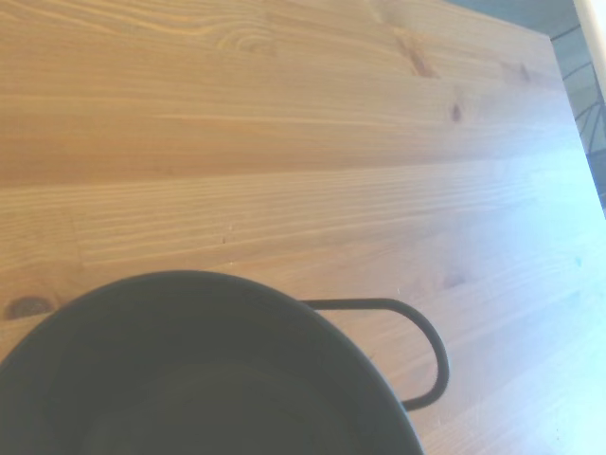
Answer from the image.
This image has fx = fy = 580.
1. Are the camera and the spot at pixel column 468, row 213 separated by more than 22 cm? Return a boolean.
True
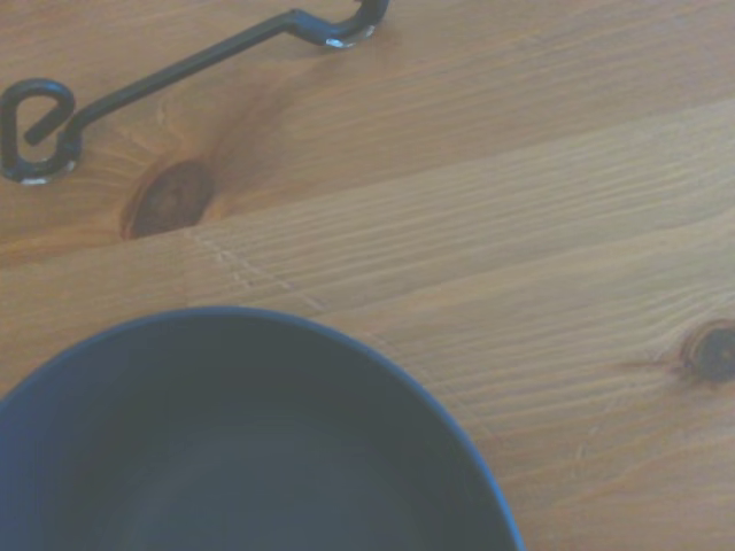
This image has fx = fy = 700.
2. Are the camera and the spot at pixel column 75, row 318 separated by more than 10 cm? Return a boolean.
True
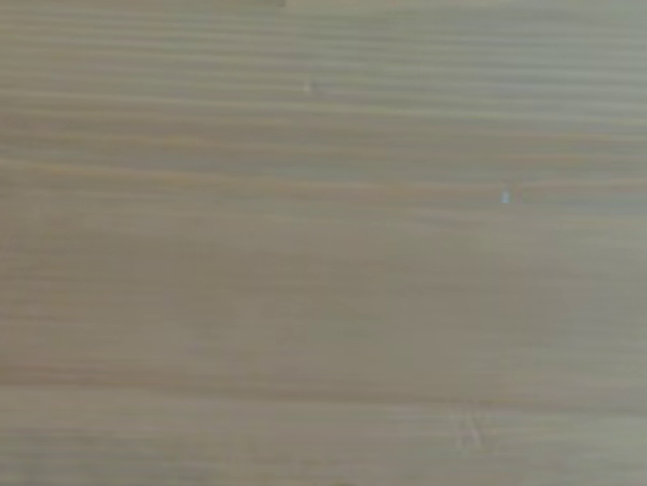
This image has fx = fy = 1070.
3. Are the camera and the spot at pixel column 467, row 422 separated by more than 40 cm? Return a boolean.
False
